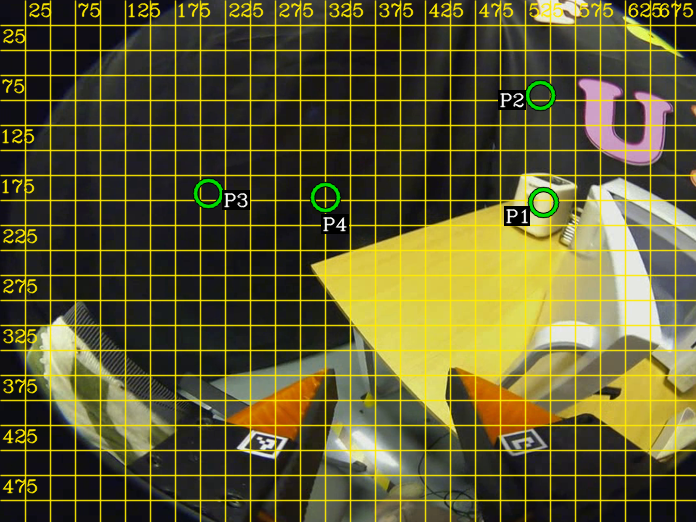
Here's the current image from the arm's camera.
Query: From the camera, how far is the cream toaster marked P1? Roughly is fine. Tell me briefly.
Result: Maybe 50 cm.
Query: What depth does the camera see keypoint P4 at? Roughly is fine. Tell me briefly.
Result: 65 cm.
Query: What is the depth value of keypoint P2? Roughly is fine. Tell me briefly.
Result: About 52 cm.
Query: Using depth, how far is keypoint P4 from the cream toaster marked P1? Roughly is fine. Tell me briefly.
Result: Somewhere around 55 cm.
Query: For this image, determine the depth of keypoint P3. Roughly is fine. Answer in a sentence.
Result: I'd estimate 53 cm.
